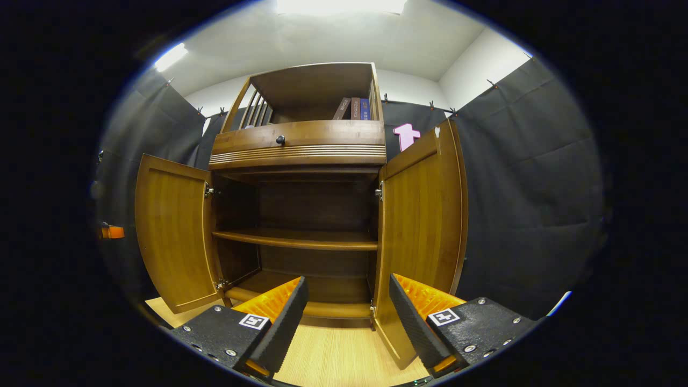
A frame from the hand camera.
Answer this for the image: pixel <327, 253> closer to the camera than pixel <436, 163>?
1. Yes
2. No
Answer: 2
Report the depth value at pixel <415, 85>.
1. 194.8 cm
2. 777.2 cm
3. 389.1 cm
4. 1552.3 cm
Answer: 1
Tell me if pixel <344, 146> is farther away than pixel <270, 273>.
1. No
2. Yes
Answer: 1
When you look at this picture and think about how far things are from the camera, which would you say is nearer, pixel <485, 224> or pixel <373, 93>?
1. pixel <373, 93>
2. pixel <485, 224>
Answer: 1
